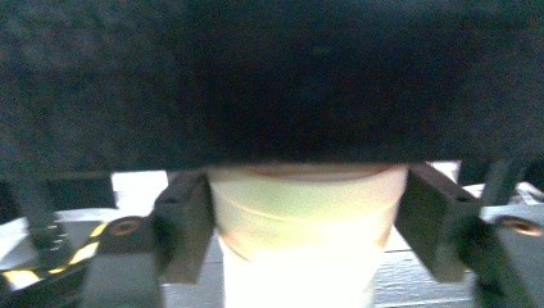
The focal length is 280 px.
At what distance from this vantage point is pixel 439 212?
3.57 inches

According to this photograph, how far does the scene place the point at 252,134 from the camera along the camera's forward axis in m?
0.05

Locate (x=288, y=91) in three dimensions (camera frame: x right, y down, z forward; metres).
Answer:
(0.003, -0.010, 0.045)

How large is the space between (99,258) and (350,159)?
67 mm

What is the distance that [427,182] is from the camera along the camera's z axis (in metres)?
0.10

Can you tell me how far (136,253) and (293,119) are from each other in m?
0.06

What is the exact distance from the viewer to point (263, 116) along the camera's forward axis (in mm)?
46

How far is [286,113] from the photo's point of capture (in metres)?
0.05

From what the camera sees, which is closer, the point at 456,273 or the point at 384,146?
the point at 384,146

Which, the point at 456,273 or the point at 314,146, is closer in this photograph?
the point at 314,146

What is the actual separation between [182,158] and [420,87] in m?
0.04

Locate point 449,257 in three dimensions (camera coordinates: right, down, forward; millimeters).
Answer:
(59, 34, 92)

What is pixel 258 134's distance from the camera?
0.155 ft

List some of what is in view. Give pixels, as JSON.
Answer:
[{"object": "board", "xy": [425, 293]}]

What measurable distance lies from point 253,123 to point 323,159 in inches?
0.56

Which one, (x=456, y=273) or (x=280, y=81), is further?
(x=456, y=273)

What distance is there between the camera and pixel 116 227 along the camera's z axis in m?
0.08

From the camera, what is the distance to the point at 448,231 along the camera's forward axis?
0.09 metres
